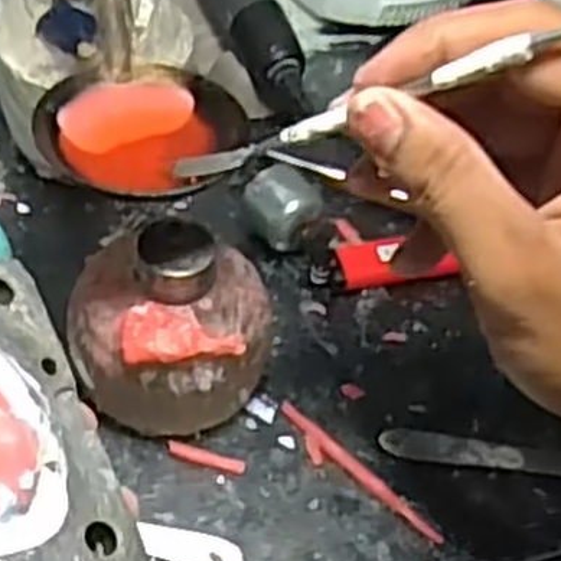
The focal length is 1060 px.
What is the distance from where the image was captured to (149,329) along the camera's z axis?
365mm

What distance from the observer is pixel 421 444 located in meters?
0.410

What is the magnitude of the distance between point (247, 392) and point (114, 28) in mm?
144

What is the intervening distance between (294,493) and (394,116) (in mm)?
158

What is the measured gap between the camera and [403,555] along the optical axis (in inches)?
14.88

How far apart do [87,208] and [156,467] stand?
145mm

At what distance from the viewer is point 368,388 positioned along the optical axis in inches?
16.79

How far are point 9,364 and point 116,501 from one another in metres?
0.053

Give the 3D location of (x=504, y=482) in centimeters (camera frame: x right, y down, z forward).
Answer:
(8.5, 7.7, 40.4)

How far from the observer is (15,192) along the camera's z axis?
0.475 m

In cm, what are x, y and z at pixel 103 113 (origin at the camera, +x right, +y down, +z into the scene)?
(-6.2, -5.8, 36.8)

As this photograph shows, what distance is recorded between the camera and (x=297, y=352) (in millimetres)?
439

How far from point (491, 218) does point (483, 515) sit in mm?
157

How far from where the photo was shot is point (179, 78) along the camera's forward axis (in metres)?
0.382

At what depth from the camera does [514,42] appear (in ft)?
0.907

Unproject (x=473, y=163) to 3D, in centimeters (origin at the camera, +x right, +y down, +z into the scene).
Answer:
(5.1, -3.0, 28.5)

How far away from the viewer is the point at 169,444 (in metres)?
0.392
